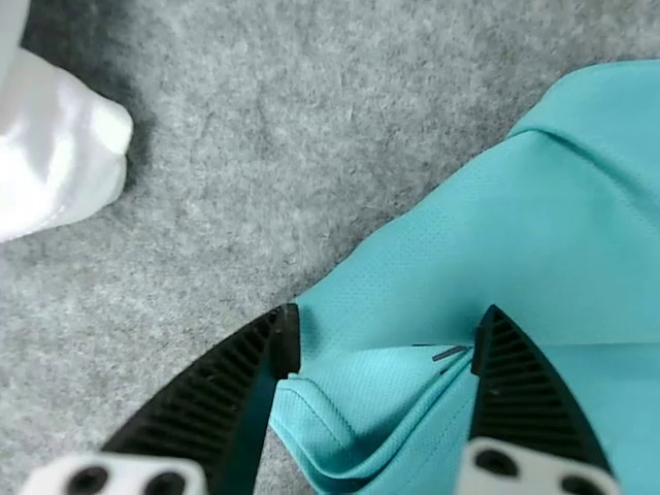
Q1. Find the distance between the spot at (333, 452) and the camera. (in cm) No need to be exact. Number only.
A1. 15

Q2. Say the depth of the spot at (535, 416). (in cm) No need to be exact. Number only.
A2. 9

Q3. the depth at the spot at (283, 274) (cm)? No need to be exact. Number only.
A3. 16

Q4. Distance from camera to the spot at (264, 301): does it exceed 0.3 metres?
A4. No.

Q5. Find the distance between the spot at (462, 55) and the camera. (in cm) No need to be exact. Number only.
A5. 14

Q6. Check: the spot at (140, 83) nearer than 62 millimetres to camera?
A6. No.

